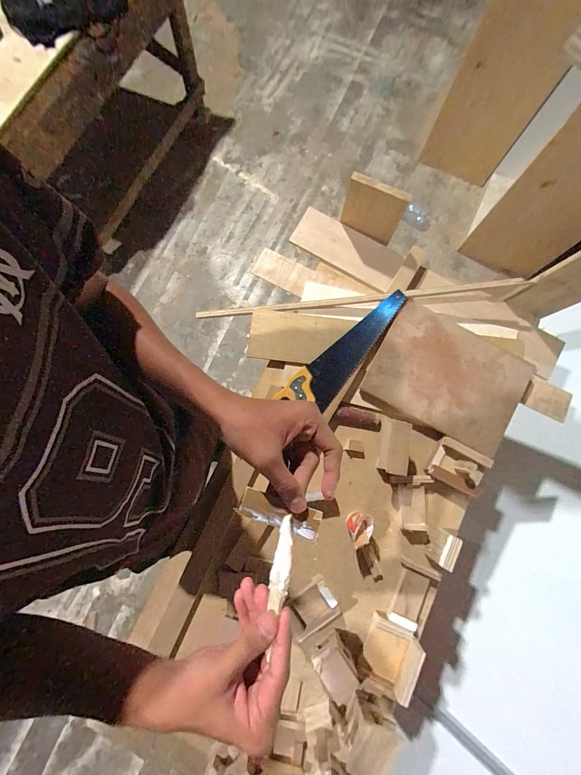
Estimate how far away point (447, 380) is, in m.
0.681
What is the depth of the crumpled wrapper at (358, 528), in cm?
63.0
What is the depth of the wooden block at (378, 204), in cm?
67.5
